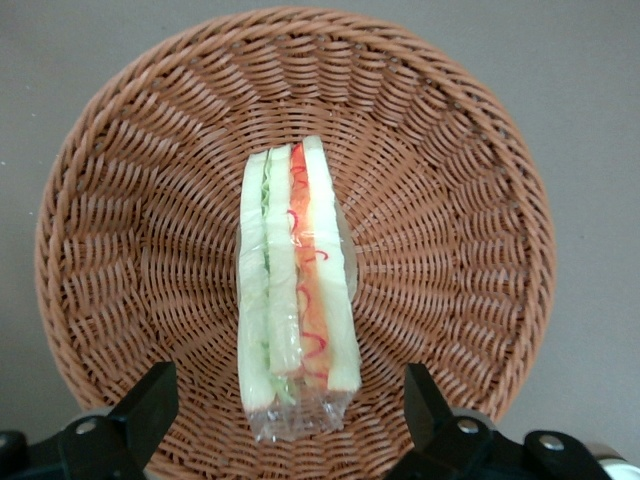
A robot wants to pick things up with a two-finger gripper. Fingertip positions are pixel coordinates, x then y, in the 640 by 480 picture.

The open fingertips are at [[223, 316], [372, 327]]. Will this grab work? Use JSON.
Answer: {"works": true}

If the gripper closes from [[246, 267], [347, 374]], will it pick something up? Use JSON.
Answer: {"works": false, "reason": "finger_hits_object"}

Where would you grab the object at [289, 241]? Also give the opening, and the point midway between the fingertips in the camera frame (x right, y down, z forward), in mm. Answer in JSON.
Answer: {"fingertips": [[223, 321], [368, 291]], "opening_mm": 68, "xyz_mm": [-12, 28, 177]}

